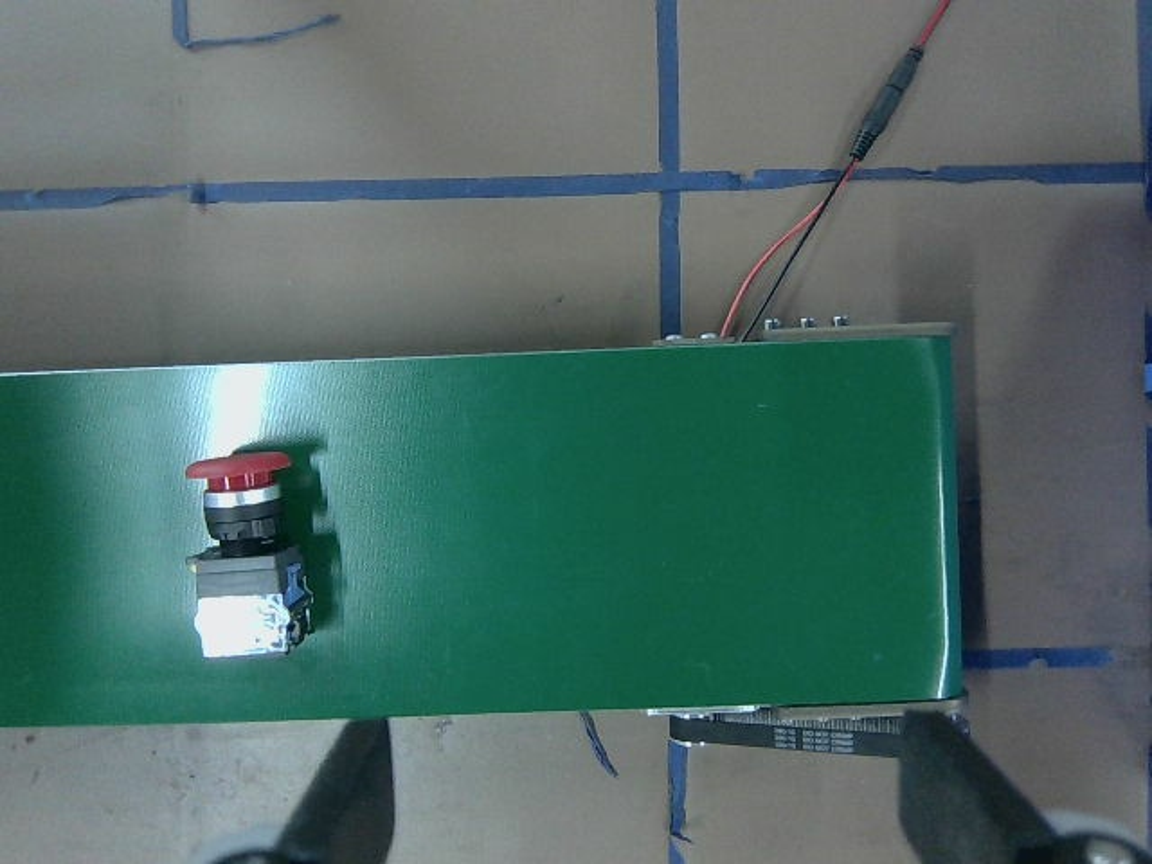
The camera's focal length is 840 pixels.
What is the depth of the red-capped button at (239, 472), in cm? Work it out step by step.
Actual span ≈ 3.9 cm
Endpoints: (188, 478), (286, 467)
Apparent span = √((286 − 188)² + (478 − 467)²) = 99 px
Depth = focal length × actual span ÷ apparent span = 840 × 3.9 ÷ 99 = 33.1 cm
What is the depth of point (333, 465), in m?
0.348
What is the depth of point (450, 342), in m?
0.417
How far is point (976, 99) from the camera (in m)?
0.410
